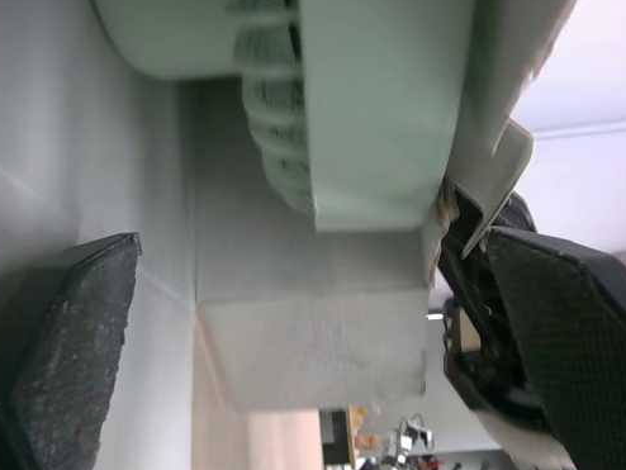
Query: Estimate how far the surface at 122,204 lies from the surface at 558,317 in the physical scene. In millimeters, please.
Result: 95 mm
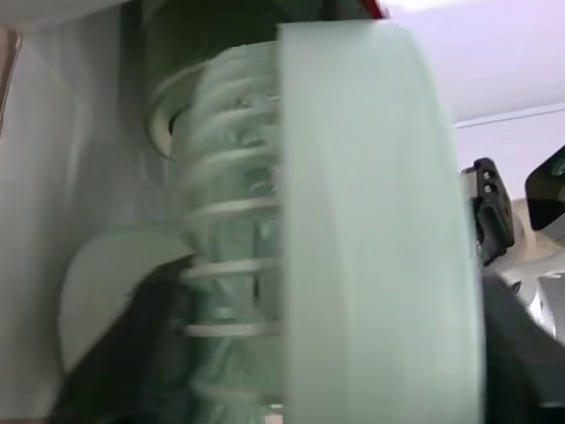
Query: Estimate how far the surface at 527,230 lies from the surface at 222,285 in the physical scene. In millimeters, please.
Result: 176 mm
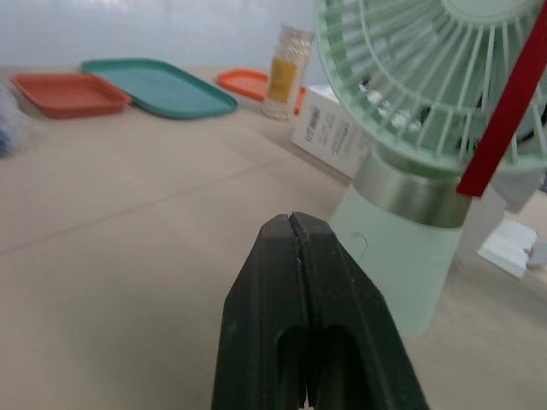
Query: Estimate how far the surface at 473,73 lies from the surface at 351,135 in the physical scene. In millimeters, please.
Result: 291 mm
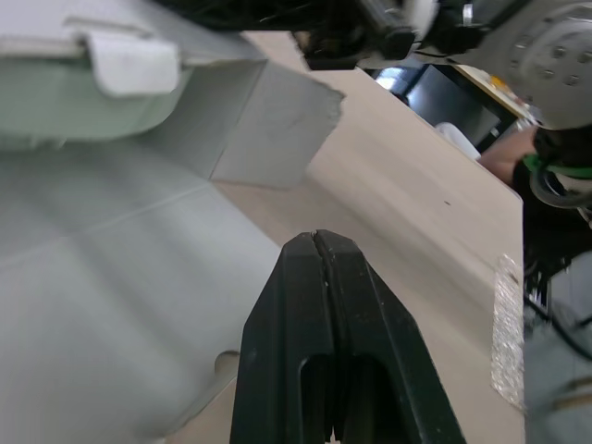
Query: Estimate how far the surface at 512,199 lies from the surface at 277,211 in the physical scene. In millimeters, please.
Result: 464 mm
